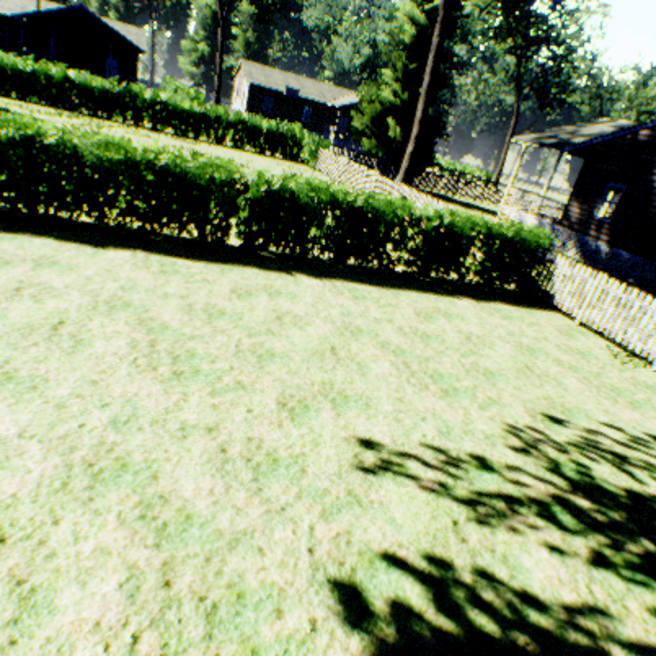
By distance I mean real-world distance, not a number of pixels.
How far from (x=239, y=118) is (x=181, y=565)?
115ft

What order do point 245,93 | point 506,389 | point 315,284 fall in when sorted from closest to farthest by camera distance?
point 506,389
point 315,284
point 245,93

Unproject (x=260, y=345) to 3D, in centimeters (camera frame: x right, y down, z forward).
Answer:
(-104, 29, 798)

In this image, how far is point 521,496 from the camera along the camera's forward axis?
5.83 meters

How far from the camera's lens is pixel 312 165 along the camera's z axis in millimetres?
34962

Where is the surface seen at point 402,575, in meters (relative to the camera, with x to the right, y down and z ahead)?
(0.64, 2.13, 4.27)

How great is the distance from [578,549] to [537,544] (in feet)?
1.54

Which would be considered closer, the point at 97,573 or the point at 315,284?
the point at 97,573

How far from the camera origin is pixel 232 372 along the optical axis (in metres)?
6.94

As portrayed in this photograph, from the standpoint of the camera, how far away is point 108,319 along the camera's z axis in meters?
7.55

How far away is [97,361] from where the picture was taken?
20.9 feet

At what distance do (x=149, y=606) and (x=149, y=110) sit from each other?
35.1m

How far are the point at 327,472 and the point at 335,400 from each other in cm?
163

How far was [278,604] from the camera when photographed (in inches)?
146

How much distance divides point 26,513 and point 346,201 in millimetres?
10333

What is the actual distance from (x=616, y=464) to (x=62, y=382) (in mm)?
7223

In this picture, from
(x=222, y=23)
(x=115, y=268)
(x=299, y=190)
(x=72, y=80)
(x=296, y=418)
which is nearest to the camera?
(x=296, y=418)

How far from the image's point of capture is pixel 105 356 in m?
6.53

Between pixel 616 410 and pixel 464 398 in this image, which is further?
pixel 616 410

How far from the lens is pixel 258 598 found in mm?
3711

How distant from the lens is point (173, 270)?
10.3 m

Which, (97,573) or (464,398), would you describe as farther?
(464,398)

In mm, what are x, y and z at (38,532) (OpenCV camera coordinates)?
(-2216, 1569, 3789)
